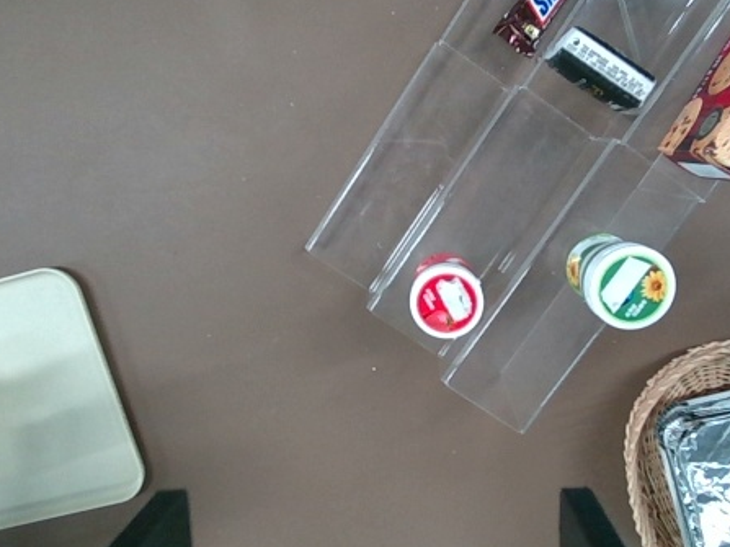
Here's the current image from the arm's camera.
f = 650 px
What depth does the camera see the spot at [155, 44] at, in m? 0.604 metres
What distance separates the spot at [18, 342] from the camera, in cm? 66.9 centimetres
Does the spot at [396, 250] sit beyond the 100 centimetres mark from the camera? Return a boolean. false
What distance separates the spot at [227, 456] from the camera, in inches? 26.5 inches
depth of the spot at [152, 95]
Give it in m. 0.613 metres
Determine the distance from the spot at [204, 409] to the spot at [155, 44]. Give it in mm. 349 millimetres
